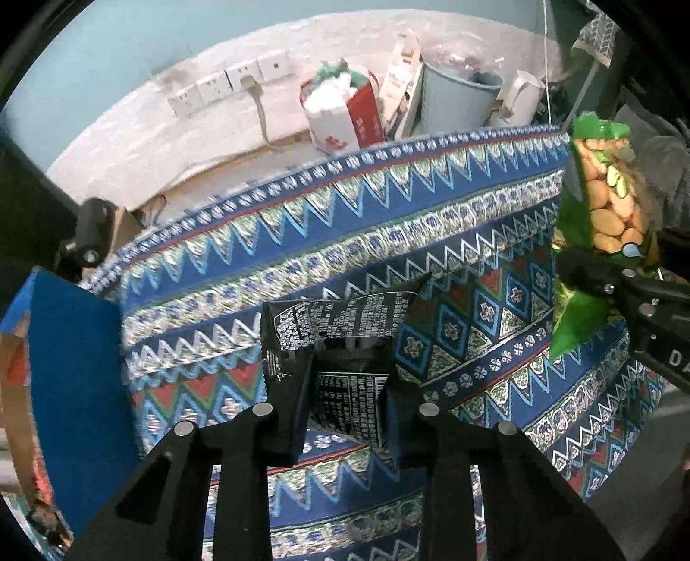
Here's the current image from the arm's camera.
the black snack packet at column 341, row 319 camera depth: 110 millimeters.
the patterned tablecloth at column 302, row 241 camera range: 203 millimeters.
viewer distance to the surface at column 128, row 272: 189 millimeters.
the surface at column 183, row 235/the surface at column 193, row 384 closer to camera: The surface at column 193, row 384.
the surface at column 344, row 263 distance to camera: 196 millimeters.
d(the black snack packet at column 341, row 319, the patterned tablecloth at column 302, row 241): 110 millimeters.
